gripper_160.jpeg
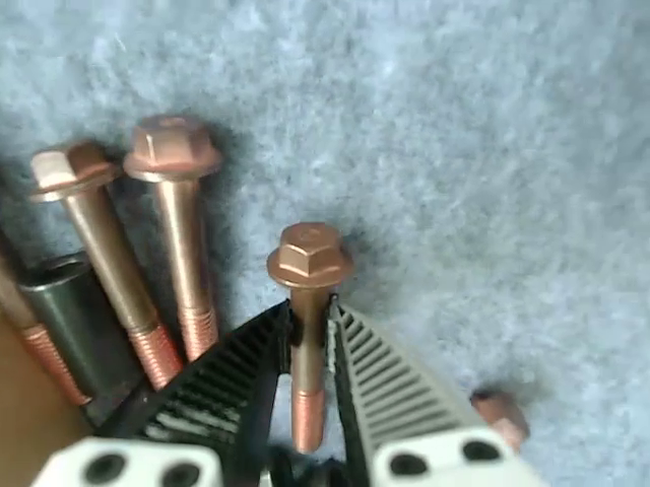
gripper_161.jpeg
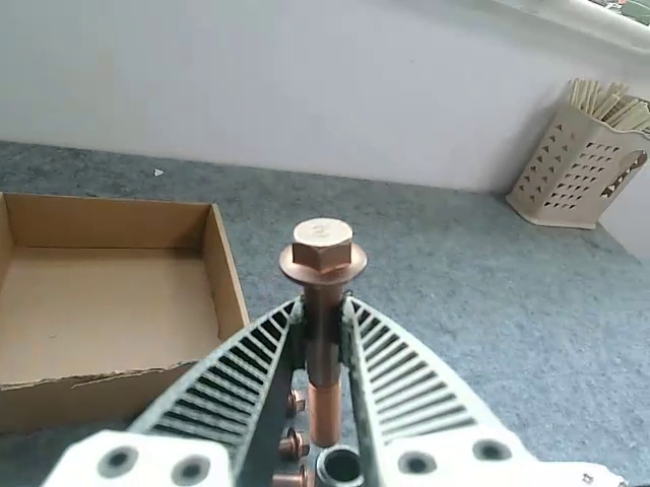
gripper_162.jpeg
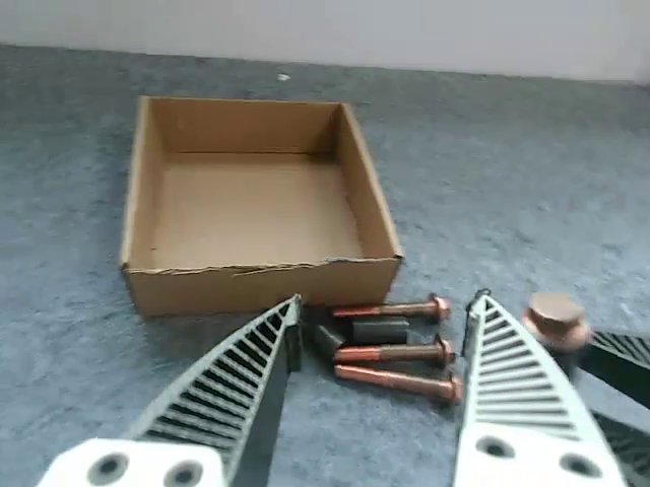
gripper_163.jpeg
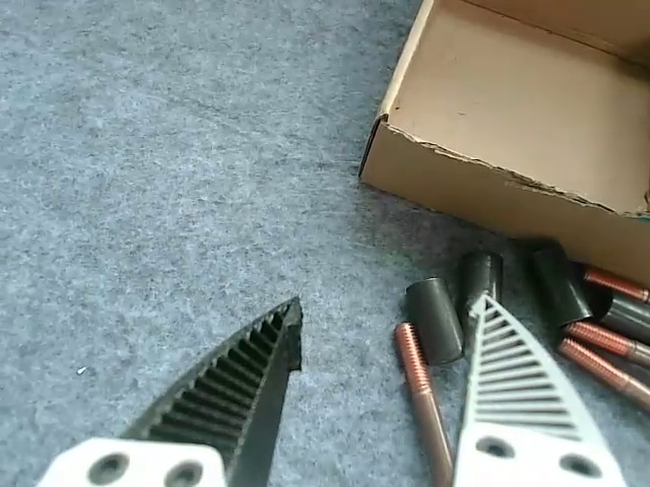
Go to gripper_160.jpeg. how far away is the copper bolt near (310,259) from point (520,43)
65 mm.
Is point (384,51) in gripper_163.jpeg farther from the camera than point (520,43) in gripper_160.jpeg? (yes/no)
Yes.
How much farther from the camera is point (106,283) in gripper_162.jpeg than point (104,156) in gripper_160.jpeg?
175 mm.
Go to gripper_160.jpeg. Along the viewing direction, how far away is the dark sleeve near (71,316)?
117 mm.
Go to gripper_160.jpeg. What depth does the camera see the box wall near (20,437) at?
120 mm.
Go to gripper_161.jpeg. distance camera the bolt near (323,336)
127 mm.
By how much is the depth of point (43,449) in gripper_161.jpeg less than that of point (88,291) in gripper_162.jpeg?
36 mm.
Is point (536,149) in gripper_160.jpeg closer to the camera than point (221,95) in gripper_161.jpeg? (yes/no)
Yes.
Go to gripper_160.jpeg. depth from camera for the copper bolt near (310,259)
102 mm.
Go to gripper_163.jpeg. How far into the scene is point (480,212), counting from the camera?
210 mm.
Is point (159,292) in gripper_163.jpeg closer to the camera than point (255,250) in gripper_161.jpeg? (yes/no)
Yes.
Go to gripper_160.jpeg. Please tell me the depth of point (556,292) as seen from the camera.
125 mm.
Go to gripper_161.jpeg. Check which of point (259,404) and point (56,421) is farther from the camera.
Point (56,421).
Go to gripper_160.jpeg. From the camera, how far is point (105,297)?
121 mm.
